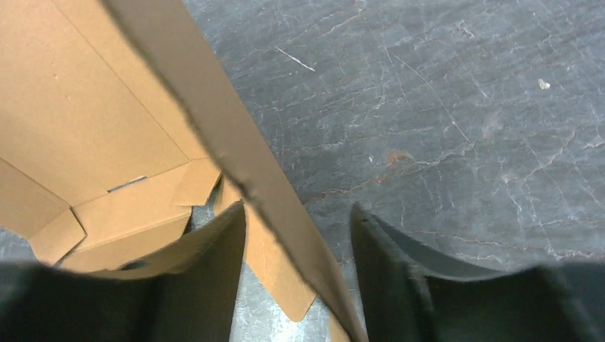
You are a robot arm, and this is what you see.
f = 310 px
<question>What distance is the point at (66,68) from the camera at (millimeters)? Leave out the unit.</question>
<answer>249</answer>
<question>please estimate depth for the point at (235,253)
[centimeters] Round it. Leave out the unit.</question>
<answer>11</answer>
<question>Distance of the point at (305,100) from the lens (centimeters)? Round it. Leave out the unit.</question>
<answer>32</answer>
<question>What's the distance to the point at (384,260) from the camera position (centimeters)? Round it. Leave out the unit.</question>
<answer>8</answer>
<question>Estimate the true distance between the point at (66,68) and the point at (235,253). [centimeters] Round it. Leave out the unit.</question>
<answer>24</answer>
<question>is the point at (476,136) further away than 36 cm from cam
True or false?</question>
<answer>false</answer>
